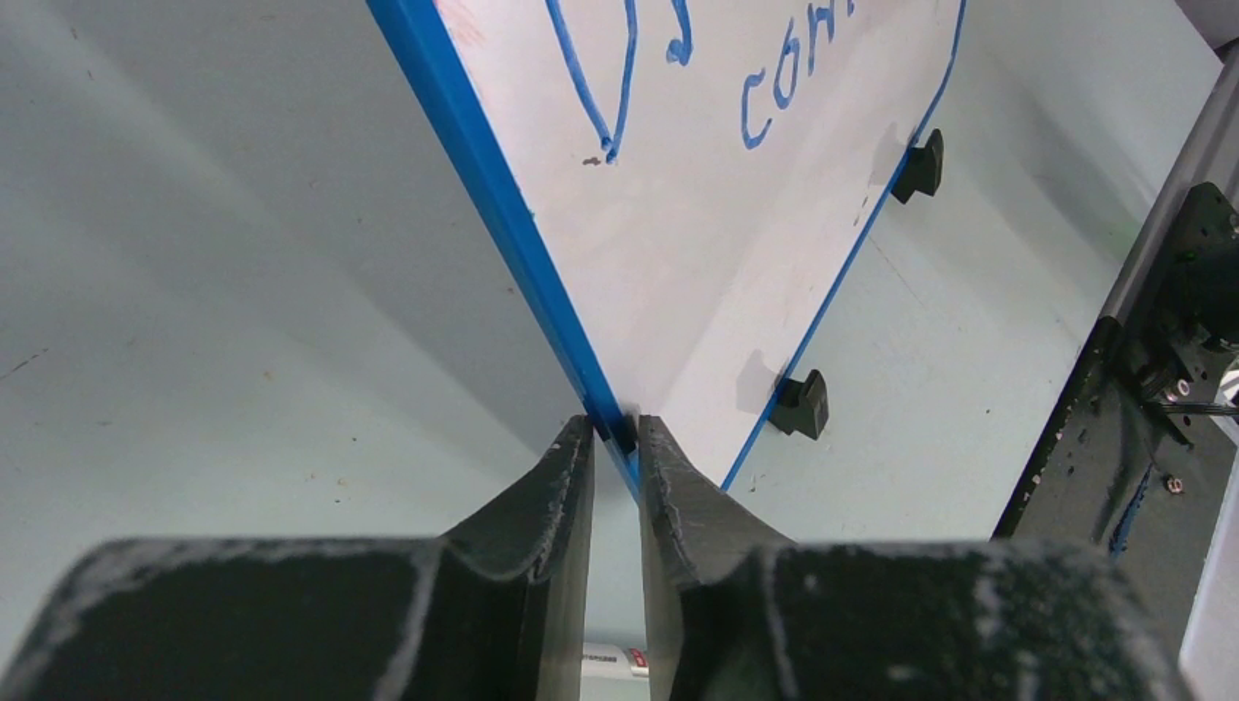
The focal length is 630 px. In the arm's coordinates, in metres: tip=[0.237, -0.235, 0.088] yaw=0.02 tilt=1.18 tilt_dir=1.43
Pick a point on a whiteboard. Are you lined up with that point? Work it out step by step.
Whiteboard: at (677, 135)
Spot straight below the gripper: (617, 431)
Offset right in the picture ≈ -0.004 m
Offset up in the picture ≈ 0.052 m
Picture right, in the arm's axes = (cos(yaw), sin(yaw)) = (cos(0.02), sin(0.02)) = (1.000, 0.020)
Picture up, in the arm's axes = (-sin(yaw), cos(yaw)) = (-0.020, 1.000)
Move = offset right × picture right + offset up × picture up = -0.004 × (1.000, 0.020) + 0.052 × (-0.020, 1.000) = (-0.005, 0.052) m
Goal = tip + move = (0.237, -0.235) + (-0.005, 0.052) = (0.232, -0.183) m
Length of the move = √((-0.005)² + 0.052²) = 0.052 m
Lined up (within 0.02 m)? 0.052 ≥ 0.02, so no
